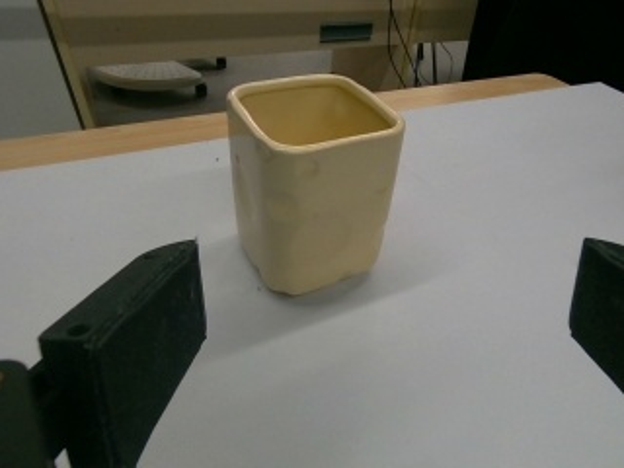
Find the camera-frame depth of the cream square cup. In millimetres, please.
283 mm.
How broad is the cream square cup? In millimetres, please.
94 mm.
